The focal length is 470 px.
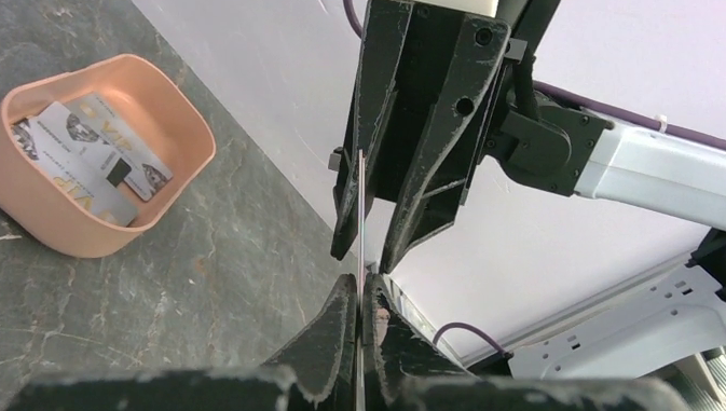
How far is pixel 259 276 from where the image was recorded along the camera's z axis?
1.437 ft

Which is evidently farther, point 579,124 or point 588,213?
point 588,213

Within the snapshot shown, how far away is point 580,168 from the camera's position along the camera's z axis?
1.042ft

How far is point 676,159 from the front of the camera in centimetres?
32.3

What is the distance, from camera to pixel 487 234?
2.378 feet

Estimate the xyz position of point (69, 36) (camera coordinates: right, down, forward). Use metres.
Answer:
(-0.241, -0.139, 0.388)

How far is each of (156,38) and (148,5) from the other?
0.189ft

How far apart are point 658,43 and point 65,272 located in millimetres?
664

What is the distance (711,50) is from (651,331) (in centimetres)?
40.5

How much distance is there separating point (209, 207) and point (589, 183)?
0.318 meters

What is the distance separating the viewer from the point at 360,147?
202 mm

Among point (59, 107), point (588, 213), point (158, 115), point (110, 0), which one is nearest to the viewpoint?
point (59, 107)

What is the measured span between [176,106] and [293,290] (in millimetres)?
208

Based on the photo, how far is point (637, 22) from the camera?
0.564 meters

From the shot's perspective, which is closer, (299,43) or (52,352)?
(52,352)

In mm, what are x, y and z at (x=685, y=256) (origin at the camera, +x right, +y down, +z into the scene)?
(520, 82, 738)

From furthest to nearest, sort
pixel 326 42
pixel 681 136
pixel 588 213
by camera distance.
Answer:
pixel 588 213, pixel 326 42, pixel 681 136

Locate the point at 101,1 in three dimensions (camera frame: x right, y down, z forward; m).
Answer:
(-0.255, -0.199, 0.462)

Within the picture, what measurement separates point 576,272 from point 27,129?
0.751 meters

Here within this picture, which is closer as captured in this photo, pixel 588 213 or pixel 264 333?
pixel 264 333

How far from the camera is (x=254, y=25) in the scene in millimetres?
566

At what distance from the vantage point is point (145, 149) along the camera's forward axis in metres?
0.381

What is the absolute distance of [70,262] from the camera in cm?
27.4
